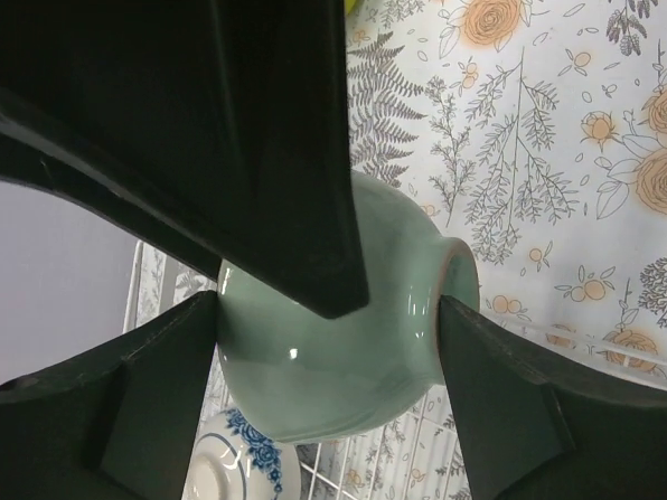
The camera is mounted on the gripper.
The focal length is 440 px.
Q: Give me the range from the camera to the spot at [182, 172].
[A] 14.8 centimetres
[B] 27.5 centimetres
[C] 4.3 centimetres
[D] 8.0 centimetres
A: [D]
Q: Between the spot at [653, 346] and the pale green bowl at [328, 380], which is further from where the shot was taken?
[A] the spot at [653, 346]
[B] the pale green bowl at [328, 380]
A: [A]
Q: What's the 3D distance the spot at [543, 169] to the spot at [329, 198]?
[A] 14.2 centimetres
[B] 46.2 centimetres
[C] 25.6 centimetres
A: [C]
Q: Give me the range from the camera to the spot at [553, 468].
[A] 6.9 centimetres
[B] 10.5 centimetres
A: [A]
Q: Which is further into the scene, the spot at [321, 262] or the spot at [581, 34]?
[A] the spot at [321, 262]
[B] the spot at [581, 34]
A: [B]
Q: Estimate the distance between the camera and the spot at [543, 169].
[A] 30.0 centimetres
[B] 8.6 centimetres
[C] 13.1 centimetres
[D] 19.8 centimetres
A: [A]
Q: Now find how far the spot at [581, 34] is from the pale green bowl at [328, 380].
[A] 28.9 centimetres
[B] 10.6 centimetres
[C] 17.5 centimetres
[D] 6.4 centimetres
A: [A]
